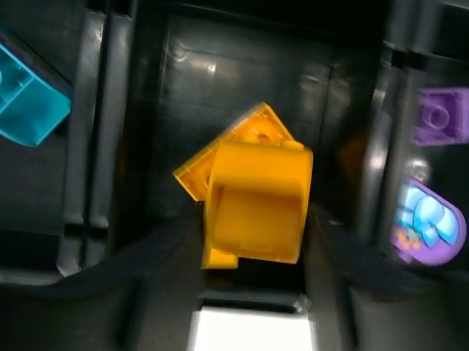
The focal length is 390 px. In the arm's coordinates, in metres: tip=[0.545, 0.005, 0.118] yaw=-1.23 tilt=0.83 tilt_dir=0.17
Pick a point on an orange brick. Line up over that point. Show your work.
Orange brick: pixel (256, 200)
Where the gripper would land: (254, 210)
Offset right in the image ≈ -0.003 m
Offset up in the image ≈ 0.007 m
Image right, in the arm's axes = (cos(yaw), sin(yaw)) = (cos(-1.23), sin(-1.23)) = (0.334, -0.942)
Image up, in the arm's axes = (-sin(yaw), cos(yaw)) = (0.942, 0.334)
Move = offset right × image right + offset up × image up = -0.003 × (0.334, -0.942) + 0.007 × (0.942, 0.334) = (0.006, 0.005) m
Goal = tip + move = (0.545, 0.005) + (0.006, 0.005) = (0.551, 0.010) m
Length of the move = √(0.006² + 0.005²) = 0.008 m
Lined up to begin with (within 0.02 m)? 0.008 < 0.02, so yes
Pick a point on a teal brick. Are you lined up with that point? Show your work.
Teal brick: pixel (8, 92)
Where the gripper would land: (254, 210)
Offset right in the image ≈ -0.107 m
Offset up in the image ≈ 0.049 m
Image right, in the arm's axes = (cos(yaw), sin(yaw)) = (cos(-1.23), sin(-1.23)) = (0.334, -0.942)
Image up, in the arm's axes = (-sin(yaw), cos(yaw)) = (0.942, 0.334)
Move = offset right × image right + offset up × image up = -0.107 × (0.334, -0.942) + 0.049 × (0.942, 0.334) = (0.010, 0.117) m
Goal = tip + move = (0.545, 0.005) + (0.010, 0.117) = (0.555, 0.122) m
Length of the move = √(0.010² + 0.117²) = 0.117 m
Lined up (within 0.02 m)? 0.117 ≥ 0.02, so no
